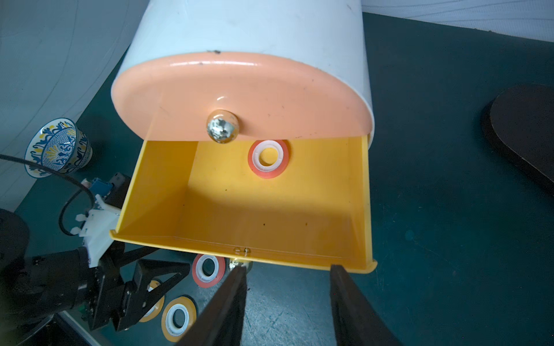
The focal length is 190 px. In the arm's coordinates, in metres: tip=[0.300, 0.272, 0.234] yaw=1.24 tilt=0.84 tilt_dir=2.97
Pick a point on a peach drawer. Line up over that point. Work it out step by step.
Peach drawer: at (269, 90)
Going straight down, the gripper lands at: (308, 259)
Gap right in the picture ≈ -0.008 m
Gap up in the picture ≈ 0.090 m
Picture right, in the arm's axes = (cos(yaw), sin(yaw)) = (cos(1.24), sin(1.24)) = (0.325, 0.946)
Picture up, in the arm's axes = (-sin(yaw), cos(yaw)) = (-0.946, 0.325)
Move = gap right · picture right + gap up · picture up = -0.008 · (0.325, 0.946) + 0.090 · (-0.946, 0.325) = (-0.088, 0.022) m
New position = tip + move = (0.300, 0.272) + (-0.088, 0.022) = (0.212, 0.294) m
Distance to move = √((-0.088)² + 0.022²) = 0.091 m
Lined up already (within 0.02 m)? 0.091 ≥ 0.02, so no
